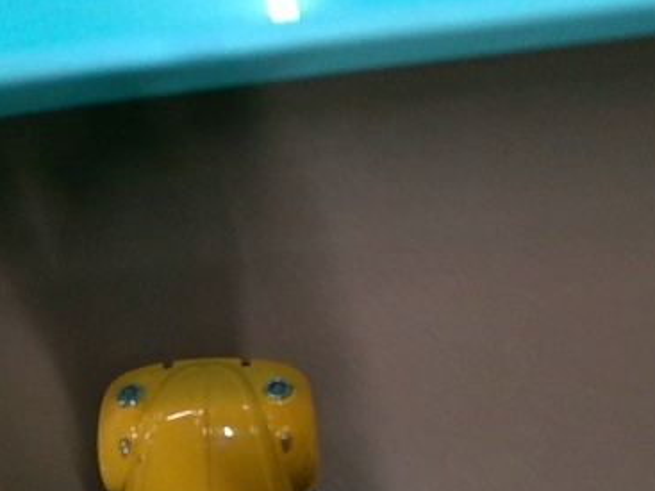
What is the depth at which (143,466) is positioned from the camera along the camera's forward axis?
0.13 m

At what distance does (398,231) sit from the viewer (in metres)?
0.20

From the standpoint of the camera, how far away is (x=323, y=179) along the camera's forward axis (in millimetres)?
199

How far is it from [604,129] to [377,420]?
0.11 metres

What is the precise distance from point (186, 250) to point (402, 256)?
6.3cm

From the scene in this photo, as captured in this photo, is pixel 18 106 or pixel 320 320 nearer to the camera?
pixel 18 106

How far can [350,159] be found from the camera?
0.20 m

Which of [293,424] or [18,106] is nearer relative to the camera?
[293,424]

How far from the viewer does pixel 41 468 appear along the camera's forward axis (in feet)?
0.64

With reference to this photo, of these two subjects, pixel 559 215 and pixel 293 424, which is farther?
pixel 559 215

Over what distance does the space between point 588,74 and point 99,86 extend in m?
0.14

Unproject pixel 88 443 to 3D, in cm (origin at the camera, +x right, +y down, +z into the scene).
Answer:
(-7.2, 6.0, 19.8)

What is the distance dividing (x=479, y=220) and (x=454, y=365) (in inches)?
1.72

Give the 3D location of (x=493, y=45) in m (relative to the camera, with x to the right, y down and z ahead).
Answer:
(0.043, -0.052, 0.192)

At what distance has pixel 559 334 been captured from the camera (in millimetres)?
216

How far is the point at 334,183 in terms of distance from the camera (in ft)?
0.65

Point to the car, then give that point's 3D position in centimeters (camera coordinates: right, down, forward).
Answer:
(204, 481), at (-2.4, 4.7, 13.2)

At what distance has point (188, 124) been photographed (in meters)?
0.19
